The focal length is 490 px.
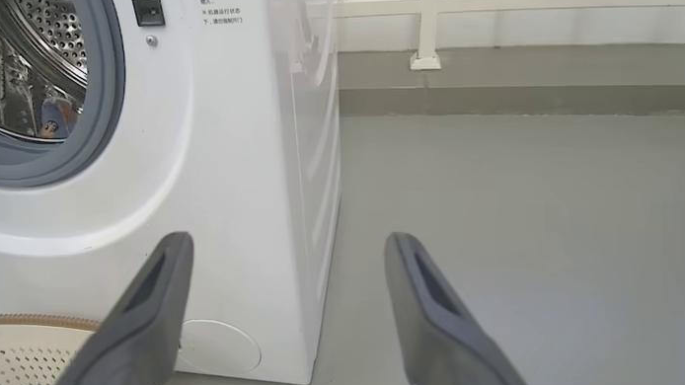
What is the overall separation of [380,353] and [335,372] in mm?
61

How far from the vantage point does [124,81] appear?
36.6 centimetres

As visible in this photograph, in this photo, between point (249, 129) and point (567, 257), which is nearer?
point (249, 129)

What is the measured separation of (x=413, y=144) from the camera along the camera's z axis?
997 mm

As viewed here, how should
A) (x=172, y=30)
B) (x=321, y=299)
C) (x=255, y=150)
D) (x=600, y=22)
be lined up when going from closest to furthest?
(x=172, y=30), (x=255, y=150), (x=321, y=299), (x=600, y=22)

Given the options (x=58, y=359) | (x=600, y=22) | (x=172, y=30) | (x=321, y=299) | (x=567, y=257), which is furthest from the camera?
(x=600, y=22)

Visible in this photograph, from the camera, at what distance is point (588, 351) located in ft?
2.00

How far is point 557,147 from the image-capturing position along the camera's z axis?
956 mm

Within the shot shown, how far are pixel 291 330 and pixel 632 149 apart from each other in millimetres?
755

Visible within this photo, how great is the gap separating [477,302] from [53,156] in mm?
538

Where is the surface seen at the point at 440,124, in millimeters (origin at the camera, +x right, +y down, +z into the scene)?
(203, -141, 1048)

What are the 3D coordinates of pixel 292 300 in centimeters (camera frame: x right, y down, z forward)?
(-4.8, 10.4, 47.1)

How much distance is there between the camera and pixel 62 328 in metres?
0.51

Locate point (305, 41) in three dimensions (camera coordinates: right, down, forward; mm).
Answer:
(-33, -136, 433)

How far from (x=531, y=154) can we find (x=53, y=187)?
2.641 feet

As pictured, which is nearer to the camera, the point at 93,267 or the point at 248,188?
the point at 248,188

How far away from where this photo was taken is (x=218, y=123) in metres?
0.36

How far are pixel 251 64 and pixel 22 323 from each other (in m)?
0.42

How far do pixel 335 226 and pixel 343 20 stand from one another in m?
0.58

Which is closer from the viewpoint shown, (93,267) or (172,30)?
(172,30)

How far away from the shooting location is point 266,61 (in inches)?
12.81

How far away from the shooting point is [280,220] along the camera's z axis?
16.13 inches

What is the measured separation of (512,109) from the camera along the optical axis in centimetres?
106.5
